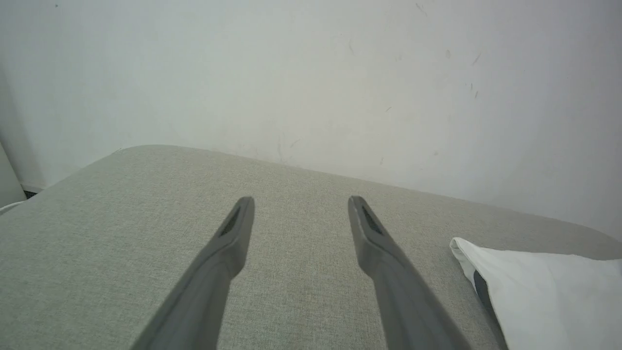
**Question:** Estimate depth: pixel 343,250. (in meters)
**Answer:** 0.271 meters

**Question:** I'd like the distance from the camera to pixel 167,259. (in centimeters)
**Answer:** 22.7 centimeters

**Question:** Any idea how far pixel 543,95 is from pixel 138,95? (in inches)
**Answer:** 37.5 inches

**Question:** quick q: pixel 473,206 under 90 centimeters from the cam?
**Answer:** yes

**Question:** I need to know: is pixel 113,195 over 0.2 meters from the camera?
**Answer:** yes

